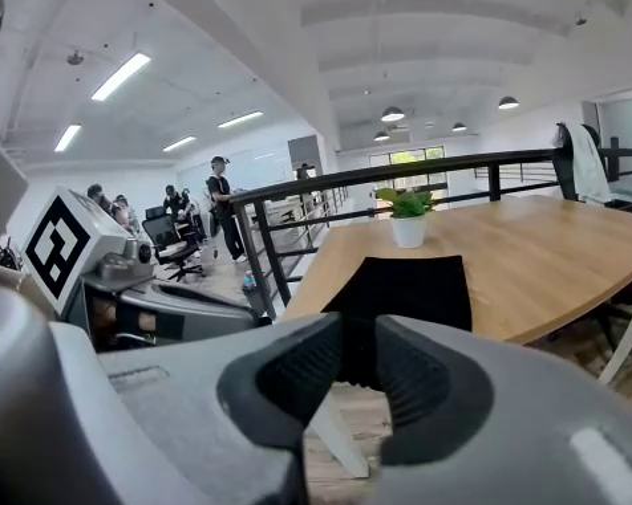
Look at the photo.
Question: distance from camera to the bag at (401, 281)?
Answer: Around 39 cm.

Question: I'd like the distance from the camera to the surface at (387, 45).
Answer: Around 244 cm.

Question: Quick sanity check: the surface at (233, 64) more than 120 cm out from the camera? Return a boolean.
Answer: True

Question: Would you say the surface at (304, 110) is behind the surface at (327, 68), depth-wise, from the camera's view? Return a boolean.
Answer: False

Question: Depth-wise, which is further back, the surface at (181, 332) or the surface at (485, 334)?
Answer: The surface at (485, 334).

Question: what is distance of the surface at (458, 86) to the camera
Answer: Around 337 cm.

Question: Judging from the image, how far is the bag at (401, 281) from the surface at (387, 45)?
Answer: Around 461 cm.

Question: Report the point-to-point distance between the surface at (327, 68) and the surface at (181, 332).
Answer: Around 495 cm.

